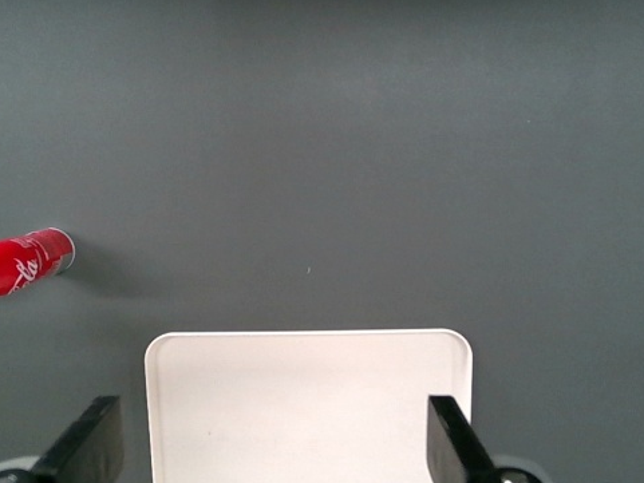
camera depth of the point at <58, 261> ... 53 centimetres
the point at <38, 178> camera depth ... 55 centimetres
the point at <465, 384> depth estimate ... 60 centimetres
